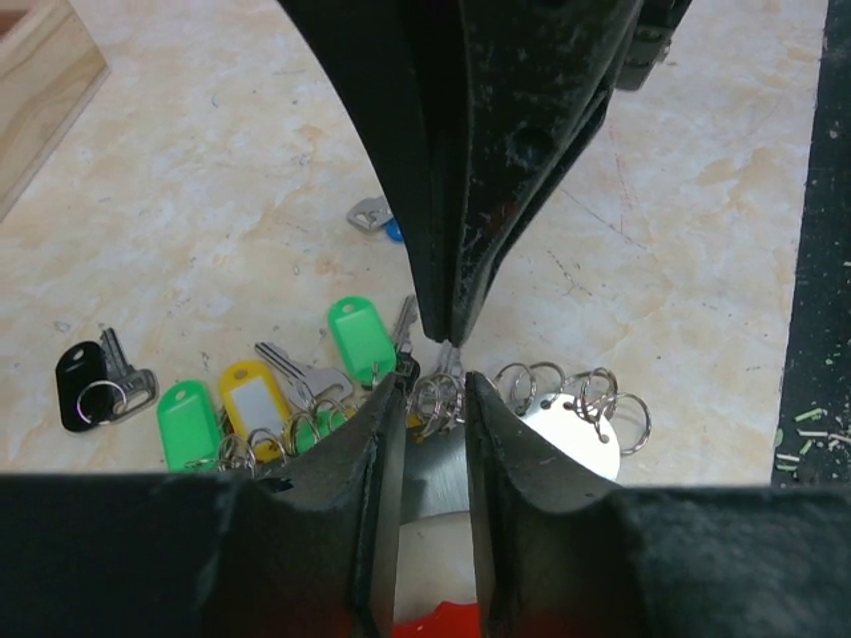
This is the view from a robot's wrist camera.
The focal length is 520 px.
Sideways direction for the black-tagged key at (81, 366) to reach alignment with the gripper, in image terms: right.
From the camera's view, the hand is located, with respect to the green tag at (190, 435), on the right.
